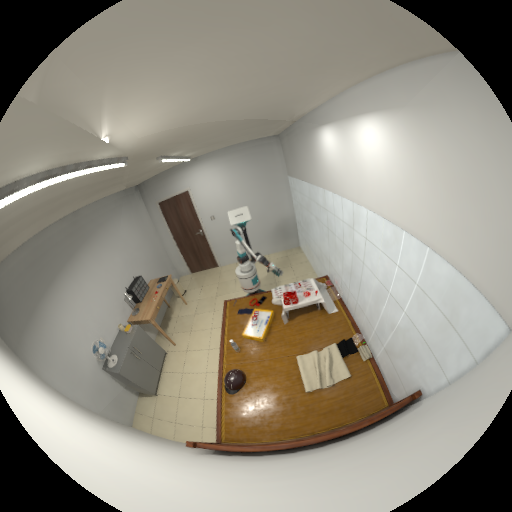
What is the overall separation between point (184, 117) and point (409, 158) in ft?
4.221

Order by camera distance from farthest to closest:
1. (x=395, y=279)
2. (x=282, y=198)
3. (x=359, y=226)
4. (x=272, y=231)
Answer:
(x=272, y=231) > (x=282, y=198) > (x=359, y=226) > (x=395, y=279)

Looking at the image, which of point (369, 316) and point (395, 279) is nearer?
point (395, 279)

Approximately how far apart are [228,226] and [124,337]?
9.693 ft

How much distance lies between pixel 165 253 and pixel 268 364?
351.3 centimetres

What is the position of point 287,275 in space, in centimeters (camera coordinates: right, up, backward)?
(61.7, -38.2, -335.7)

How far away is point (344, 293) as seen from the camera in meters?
1.913

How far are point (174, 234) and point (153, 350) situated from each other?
8.548 feet

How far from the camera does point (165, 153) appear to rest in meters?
1.559

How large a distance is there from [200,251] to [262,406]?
3.503m

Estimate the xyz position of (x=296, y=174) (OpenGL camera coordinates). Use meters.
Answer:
(0.682, 1.372, -2.658)

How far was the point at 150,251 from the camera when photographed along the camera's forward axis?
328.3 cm

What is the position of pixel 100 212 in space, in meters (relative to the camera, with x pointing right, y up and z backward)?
(-2.529, 0.708, -1.968)

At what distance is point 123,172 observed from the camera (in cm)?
138.3

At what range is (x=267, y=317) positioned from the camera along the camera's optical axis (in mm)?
2014

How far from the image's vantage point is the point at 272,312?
6.769 feet

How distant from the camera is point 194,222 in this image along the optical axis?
3649 millimetres

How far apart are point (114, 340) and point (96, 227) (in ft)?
5.649

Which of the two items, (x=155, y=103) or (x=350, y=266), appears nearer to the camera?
(x=155, y=103)

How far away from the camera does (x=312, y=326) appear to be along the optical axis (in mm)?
1816

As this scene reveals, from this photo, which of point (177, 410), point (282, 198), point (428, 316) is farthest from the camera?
point (282, 198)

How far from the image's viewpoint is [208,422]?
1.336m
